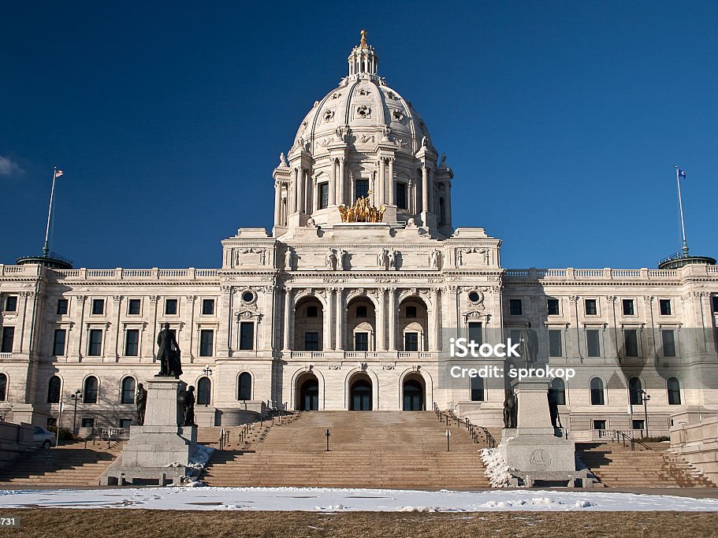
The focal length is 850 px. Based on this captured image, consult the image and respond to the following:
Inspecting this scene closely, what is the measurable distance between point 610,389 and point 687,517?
56.0 m

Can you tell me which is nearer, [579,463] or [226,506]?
[226,506]

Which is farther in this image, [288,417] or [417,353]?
[417,353]

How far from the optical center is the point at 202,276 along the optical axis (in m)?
79.2

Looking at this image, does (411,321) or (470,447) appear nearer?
(470,447)

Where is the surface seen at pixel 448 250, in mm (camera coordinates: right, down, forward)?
(7805, -1586, 74434)

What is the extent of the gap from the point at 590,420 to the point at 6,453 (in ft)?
163

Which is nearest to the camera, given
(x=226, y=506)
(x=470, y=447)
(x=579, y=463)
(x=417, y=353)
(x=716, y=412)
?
(x=226, y=506)

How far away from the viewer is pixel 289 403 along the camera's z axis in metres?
71.4

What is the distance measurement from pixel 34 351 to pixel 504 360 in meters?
41.6

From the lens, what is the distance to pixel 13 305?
77.1m

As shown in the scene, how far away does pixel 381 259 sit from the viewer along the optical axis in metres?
75.2

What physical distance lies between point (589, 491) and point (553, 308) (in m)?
48.3

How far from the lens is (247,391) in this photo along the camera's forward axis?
71.4 meters

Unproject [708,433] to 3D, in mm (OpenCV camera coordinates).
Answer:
(15620, 7371, 37993)

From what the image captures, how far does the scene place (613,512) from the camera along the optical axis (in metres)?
22.7

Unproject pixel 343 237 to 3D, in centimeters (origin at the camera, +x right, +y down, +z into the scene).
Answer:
(-144, -287, 7744)

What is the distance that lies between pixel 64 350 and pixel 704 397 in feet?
187

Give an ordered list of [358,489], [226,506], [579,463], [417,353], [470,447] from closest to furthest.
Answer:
[226,506]
[358,489]
[579,463]
[470,447]
[417,353]

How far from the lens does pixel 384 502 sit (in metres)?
25.7

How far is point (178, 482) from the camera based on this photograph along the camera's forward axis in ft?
116

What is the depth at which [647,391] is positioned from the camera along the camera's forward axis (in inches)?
2972

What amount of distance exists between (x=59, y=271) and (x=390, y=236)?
3103 cm
